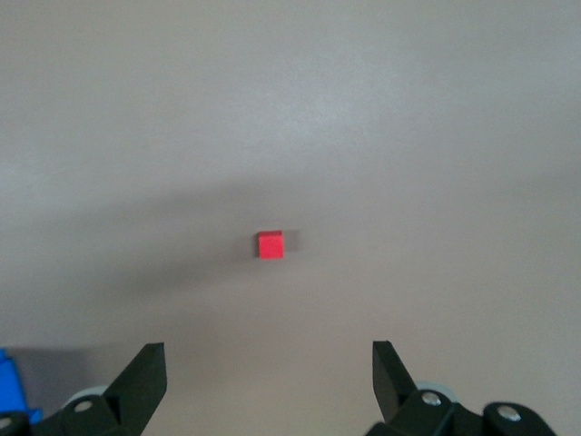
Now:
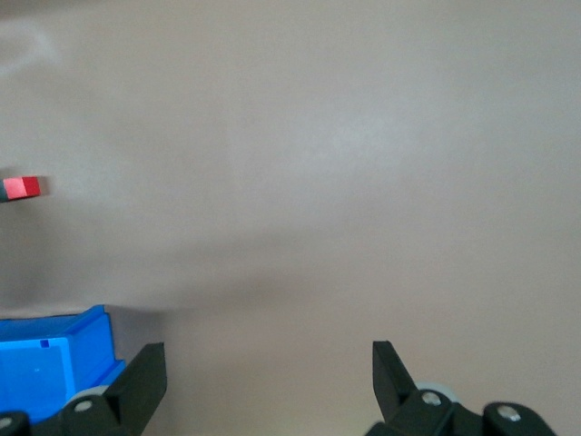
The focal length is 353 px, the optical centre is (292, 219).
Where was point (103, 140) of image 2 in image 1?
out of view
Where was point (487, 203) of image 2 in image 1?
[457, 205]
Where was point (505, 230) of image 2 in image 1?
[475, 234]
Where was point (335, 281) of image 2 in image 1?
[287, 301]
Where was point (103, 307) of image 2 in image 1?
[3, 351]
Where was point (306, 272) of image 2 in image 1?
[253, 294]
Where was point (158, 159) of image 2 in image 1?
[56, 167]
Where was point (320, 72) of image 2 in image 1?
[257, 51]
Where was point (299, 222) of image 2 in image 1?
[241, 238]
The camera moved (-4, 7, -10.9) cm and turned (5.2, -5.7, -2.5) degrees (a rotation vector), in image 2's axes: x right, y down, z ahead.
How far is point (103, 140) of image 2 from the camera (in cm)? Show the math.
Match in image 1: out of view, so can't triangulate
Estimated depth ≈ 65.3 cm
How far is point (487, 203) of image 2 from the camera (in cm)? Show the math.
Match in image 1: (457, 205)
Lens distortion: small
With the camera's turn undone = (457, 205) rotated by (-5.2, 5.7, 2.5) degrees = (502, 246)
Disparity in y = 246 − 203 = 43 px
Pixels from centre = 246 − 219 = 27 px
Depth = (focal length × move down − pixels from centre × move ahead) ÷ disparity = (353 × 7 − 27 × (-10.9)) ÷ 43 = (2471 − (-294.3)) ÷ 43 = 2765.3 ÷ 43 = 64.3 cm
